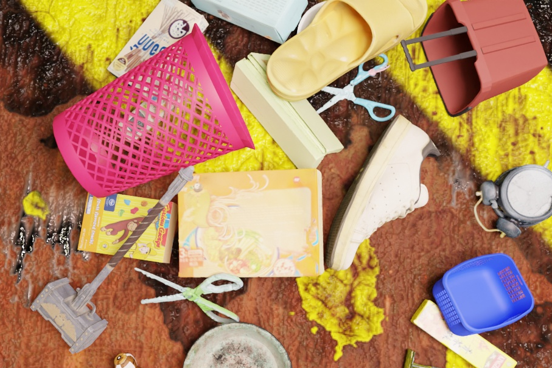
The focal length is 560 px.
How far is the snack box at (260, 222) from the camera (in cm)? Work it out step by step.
Opposite edges: (178, 222), (322, 222)
Physical span across the view ≈ 20.2 cm
Span in the image = 322 − 178 = 144 px
Distance from the camera = focal length × physical span / span in the image = 560 × 20.2 / 144 = 78.6 cm
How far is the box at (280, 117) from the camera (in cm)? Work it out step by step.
Opposite edges: (238, 60), (321, 161)
Physical span across the view ≈ 19.0 cm
Span in the image = √((321 − 238)² + (161 − 60)²) = 131 px
Distance from the camera = focal length × physical span / span in the image = 560 × 19.0 / 131 = 81.2 cm
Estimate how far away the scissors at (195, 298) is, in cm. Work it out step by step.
Opposite edges: (138, 271), (239, 278)
Physical span across the view ≈ 14.1 cm
Span in the image = √((239 − 138)² + (278 − 271)²) = 101 px
Distance from the camera = focal length × physical span / span in the image = 560 × 14.1 / 101 = 78.2 cm
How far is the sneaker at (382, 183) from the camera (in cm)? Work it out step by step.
Opposite edges: (419, 127), (336, 270)
Physical span across the view ≈ 23.4 cm
Span in the image = √((419 − 336)² + (270 − 127)²) = 165 px
Distance from the camera = focal length × physical span / span in the image = 560 × 23.4 / 165 = 79.4 cm
